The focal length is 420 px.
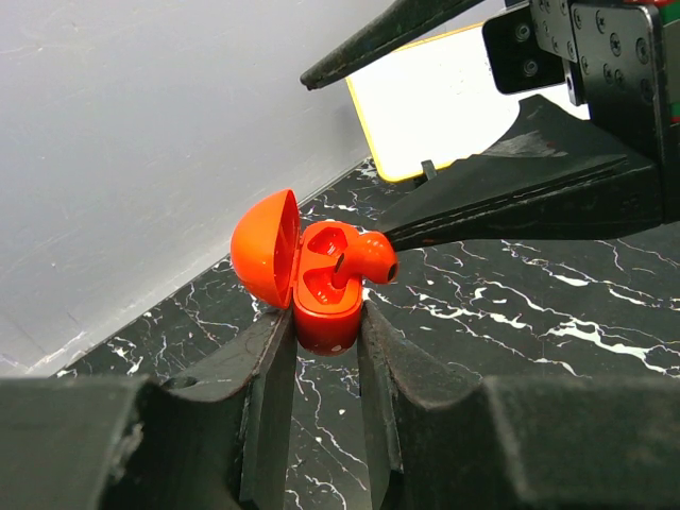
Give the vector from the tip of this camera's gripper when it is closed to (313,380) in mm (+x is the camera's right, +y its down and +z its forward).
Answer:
(-13, 84, 199)

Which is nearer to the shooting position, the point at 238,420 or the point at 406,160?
the point at 238,420

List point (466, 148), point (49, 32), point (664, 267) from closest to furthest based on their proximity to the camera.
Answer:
point (664, 267), point (49, 32), point (466, 148)

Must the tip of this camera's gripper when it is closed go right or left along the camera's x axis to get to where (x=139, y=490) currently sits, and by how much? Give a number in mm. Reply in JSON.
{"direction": "left", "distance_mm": 16}

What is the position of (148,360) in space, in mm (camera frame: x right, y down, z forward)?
(-188, 105, 424)

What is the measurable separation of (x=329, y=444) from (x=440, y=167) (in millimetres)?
365

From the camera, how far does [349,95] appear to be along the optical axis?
2.162 feet

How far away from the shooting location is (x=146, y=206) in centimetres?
49.9

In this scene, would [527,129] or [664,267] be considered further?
[664,267]

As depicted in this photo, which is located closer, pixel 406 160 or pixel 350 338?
pixel 350 338

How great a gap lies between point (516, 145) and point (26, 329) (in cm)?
51.6

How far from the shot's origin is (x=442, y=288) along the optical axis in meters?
0.394

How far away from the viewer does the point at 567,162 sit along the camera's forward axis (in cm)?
12.0

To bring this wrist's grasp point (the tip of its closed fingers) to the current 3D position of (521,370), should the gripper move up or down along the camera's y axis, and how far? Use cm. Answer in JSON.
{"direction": "down", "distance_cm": 6.4}

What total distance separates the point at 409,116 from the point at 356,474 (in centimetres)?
44.6

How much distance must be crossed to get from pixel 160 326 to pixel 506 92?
411 mm

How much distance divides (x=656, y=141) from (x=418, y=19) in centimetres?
7.0

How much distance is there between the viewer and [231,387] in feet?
0.237

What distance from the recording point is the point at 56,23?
39.9 cm

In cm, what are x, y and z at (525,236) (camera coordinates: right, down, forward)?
(5.8, -0.7, 12.5)

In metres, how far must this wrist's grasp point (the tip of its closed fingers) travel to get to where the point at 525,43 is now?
0.161

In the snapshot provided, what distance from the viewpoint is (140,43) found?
0.449 m

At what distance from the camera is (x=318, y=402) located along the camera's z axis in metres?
0.331

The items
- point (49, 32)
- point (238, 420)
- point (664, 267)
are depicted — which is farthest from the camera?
point (49, 32)

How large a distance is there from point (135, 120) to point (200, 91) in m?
0.087

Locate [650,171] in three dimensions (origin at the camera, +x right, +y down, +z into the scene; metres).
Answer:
(0.085, -0.023, 0.110)

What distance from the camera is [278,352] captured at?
100mm
